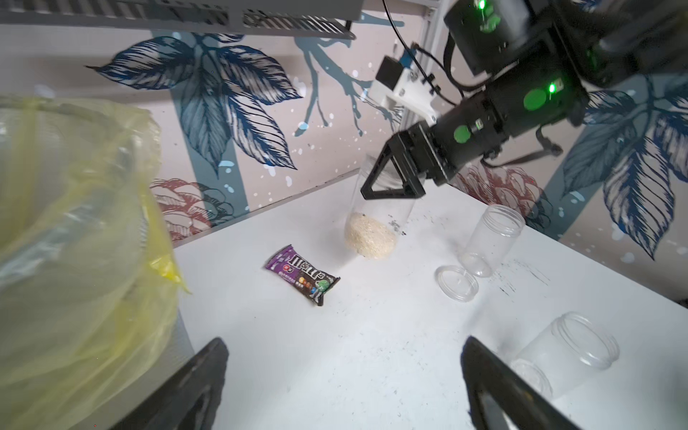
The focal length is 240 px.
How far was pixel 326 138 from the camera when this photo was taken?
0.650 meters

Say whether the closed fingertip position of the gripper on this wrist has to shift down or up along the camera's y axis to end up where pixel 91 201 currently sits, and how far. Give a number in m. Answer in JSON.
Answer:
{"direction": "up", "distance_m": 0.054}

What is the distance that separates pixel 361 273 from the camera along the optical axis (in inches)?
17.53

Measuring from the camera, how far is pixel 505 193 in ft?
2.232

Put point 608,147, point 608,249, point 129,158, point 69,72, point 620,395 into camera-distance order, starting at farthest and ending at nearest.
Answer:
point 608,249 → point 608,147 → point 620,395 → point 69,72 → point 129,158

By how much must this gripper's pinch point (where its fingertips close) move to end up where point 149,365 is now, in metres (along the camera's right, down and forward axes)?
(-0.114, 0.036, 0.047)

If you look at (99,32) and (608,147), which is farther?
(608,147)

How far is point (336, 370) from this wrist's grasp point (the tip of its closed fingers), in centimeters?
27.0

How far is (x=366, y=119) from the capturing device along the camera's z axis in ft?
2.348

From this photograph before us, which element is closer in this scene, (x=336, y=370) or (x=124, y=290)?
(x=124, y=290)

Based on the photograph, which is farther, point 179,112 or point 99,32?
point 179,112

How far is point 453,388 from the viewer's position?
12.55 inches

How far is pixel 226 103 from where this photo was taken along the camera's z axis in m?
0.447

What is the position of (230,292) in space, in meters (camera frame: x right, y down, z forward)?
(-0.181, 0.126, 0.391)

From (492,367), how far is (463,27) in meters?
0.229

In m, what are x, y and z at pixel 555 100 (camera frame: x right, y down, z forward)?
(0.171, -0.082, 0.193)

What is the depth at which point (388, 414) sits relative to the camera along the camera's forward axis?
290 millimetres

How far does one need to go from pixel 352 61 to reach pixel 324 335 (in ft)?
1.855

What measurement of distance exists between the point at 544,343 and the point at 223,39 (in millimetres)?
619

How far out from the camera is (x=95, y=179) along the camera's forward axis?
0.362ft

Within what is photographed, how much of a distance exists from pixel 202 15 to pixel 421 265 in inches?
18.71

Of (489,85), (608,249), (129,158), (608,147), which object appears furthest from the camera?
(608,249)

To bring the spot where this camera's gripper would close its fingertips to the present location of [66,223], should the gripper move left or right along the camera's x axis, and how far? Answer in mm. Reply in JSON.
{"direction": "left", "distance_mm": 106}

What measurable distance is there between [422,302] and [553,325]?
0.172 meters

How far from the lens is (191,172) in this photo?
1.507ft

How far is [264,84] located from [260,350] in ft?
1.445

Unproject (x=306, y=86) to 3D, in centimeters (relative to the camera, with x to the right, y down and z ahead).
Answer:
(-8.1, -25.8, 54.1)
